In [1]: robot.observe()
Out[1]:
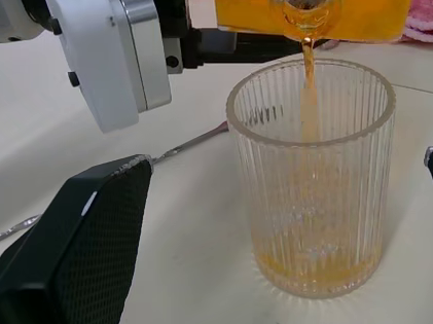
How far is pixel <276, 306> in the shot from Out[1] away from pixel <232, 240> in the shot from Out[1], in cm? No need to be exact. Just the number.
5
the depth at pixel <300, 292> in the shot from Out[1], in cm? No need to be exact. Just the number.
20
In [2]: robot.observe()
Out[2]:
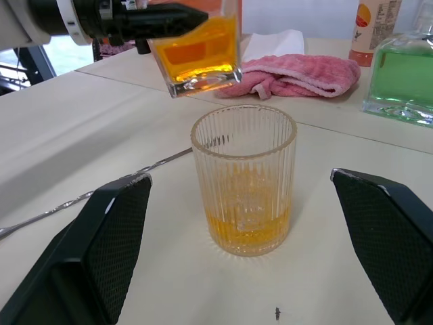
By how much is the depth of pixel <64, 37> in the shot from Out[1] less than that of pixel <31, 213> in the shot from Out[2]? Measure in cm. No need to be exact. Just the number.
14
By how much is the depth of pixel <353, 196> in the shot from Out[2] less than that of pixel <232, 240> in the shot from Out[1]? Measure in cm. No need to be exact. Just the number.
15
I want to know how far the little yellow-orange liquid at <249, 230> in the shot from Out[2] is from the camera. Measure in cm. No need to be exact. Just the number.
18
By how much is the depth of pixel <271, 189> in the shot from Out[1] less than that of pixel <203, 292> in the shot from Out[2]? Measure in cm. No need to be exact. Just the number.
3
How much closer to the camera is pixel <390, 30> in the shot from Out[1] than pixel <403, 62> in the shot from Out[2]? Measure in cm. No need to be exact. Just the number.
15
